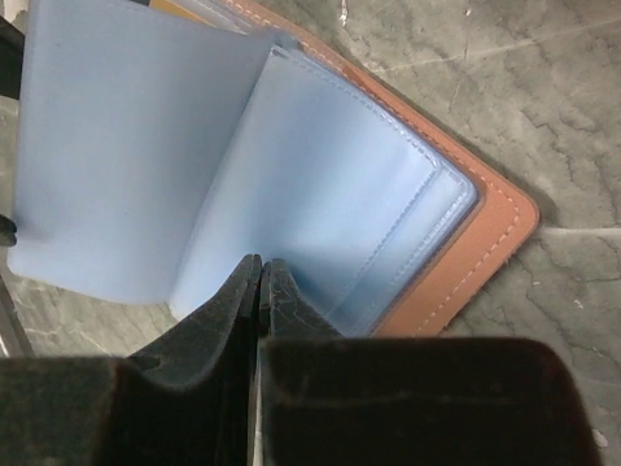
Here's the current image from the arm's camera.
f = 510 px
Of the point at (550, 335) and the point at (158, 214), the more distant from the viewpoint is the point at (158, 214).
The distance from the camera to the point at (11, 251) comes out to 14.6 cm.
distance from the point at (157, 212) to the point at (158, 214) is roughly 0.1 cm
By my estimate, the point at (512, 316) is 12.4 cm from the camera.
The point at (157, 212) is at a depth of 14.9 cm.
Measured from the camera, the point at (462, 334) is 13.2 cm away.
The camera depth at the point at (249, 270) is 13.0 cm.
